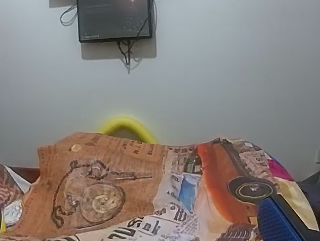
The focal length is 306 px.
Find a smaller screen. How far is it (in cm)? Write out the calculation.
Pixel: (115, 14)
Edges: (77, 16), (149, 10)
Span in pixels = sqrt((149 - 77)^2 + (16 - 10)^2) = 72 px
Physical span ≈ 38.4 cm
Depth = focal length * physical span / span in pixels = 306 * 38.4 / 72 = 163.2 cm
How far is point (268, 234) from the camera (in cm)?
10.5
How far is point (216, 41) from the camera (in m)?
1.544
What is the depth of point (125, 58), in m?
1.650
